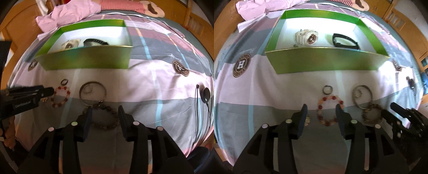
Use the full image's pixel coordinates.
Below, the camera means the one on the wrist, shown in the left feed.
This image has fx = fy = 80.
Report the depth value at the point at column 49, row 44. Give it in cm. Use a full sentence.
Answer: The estimated depth of the point at column 49, row 44 from the camera is 22.2 centimetres.
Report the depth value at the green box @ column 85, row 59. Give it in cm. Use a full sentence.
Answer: The estimated depth of the green box @ column 85, row 59 from the camera is 18.4 centimetres.
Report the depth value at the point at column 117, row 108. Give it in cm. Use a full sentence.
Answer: The estimated depth of the point at column 117, row 108 from the camera is 16.3 centimetres.
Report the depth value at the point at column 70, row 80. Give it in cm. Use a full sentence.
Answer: The estimated depth of the point at column 70, row 80 from the camera is 20.3 centimetres.
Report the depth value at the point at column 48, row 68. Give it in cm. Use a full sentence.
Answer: The estimated depth of the point at column 48, row 68 from the camera is 21.7 centimetres.
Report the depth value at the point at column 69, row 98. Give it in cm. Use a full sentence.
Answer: The estimated depth of the point at column 69, row 98 from the camera is 18.0 centimetres.
